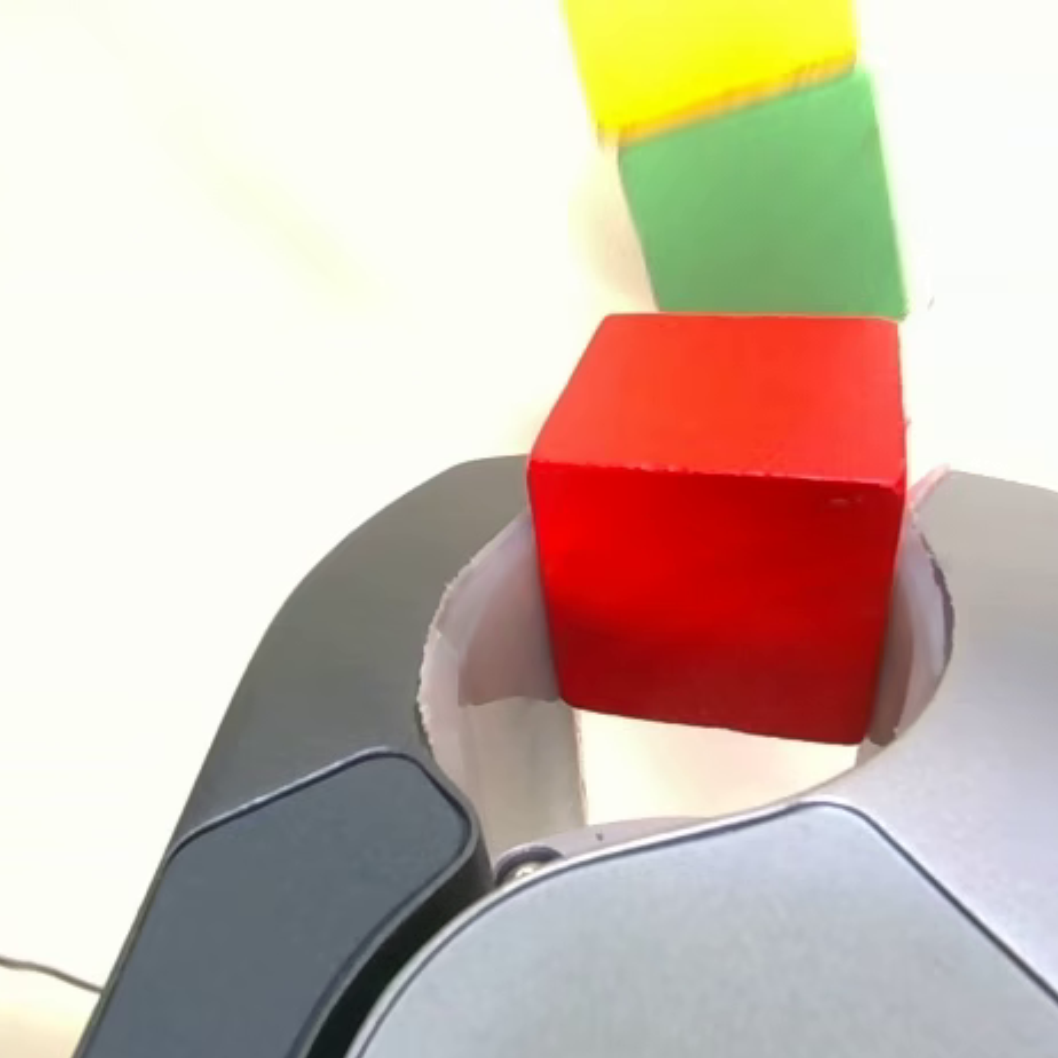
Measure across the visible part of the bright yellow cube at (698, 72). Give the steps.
Actual size ~ 3.8 cm
Endpoints: (578, 72), (843, 72)
Size in pixels = 843 - 578 = 265 px
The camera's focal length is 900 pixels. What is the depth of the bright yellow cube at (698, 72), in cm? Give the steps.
Distance = focal length * actual size / size in pixels = 900 * 3.8 / 265 = 12.9 cm
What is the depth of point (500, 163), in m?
0.182
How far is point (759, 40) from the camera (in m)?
0.126
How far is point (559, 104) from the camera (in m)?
0.173
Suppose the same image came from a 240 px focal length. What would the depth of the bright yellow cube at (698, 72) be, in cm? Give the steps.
Distance = focal length * actual size / size in pixels = 240 * 3.8 / 265 = 3.4 cm
